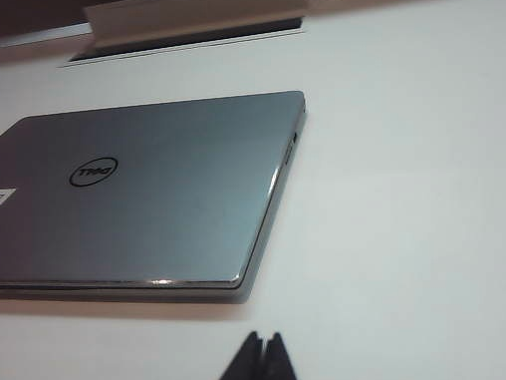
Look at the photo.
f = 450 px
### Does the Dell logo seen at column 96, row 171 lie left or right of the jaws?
left

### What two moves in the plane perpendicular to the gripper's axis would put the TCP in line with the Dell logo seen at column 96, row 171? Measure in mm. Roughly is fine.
left: 174 and down: 114

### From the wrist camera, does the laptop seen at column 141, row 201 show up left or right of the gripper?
left

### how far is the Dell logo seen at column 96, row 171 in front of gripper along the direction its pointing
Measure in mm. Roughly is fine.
260

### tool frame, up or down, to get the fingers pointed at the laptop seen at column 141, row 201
down

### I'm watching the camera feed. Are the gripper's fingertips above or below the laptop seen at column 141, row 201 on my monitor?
below

